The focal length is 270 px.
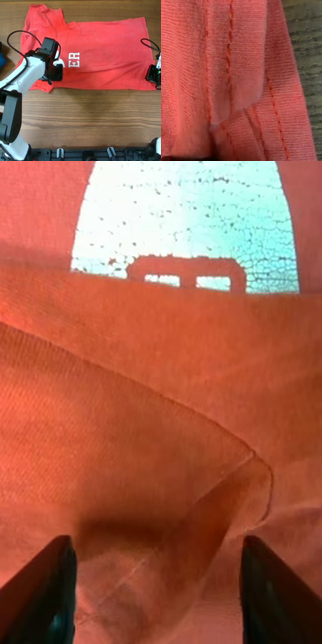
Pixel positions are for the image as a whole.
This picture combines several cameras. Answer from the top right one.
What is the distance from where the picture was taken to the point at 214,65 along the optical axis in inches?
3.39

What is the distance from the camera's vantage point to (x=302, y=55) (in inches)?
3.31

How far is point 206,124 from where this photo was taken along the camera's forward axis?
91 mm

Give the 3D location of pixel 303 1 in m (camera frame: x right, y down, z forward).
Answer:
(0.017, -0.022, 0.079)

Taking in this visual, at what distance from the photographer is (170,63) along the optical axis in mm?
90

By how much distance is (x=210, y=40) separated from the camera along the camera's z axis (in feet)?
0.278

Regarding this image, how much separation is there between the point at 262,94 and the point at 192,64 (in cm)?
2.5

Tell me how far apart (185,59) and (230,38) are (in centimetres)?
1.6

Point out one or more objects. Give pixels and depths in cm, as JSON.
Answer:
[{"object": "stitched hem", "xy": [221, 46], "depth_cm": 8.5}]

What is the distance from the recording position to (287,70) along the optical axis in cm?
8.6

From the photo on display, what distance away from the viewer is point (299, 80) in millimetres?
87

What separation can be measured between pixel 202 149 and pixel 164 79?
28mm

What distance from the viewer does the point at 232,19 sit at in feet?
0.272

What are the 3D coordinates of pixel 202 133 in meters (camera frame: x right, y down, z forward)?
(-0.013, 0.018, 0.091)

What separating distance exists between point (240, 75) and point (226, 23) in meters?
0.017
